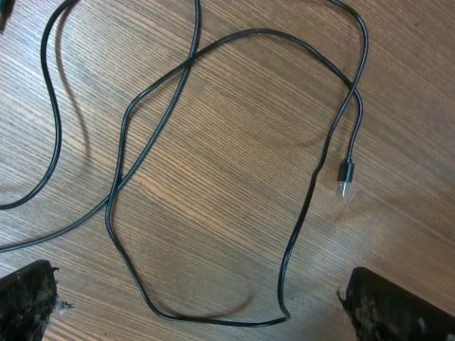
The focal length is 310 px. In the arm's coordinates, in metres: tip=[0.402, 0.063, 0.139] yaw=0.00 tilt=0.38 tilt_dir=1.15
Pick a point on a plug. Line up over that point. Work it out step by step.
Plug: pixel (347, 167)
Going straight down, the gripper lands at: (173, 193)
Error right in the image ≈ 0.144 m
Error up in the image ≈ 0.022 m
Image right, in the arm's axes = (cos(yaw), sin(yaw)) = (cos(0.00), sin(0.00)) = (1.000, 0.000)
Image up, in the arm's axes = (-sin(yaw), cos(yaw)) = (0.000, 1.000)
Move = error right × image right + error up × image up = 0.144 × (1.000, 0.000) + 0.022 × (0.000, 1.000) = (0.144, 0.022) m
New position = tip + move = (0.402, 0.063) + (0.144, 0.022) = (0.546, 0.085) m
Distance to move = √(0.144² + 0.022²) = 0.146 m
Lined up to begin with (within 0.02 m)? 0.146 ≥ 0.02, so no
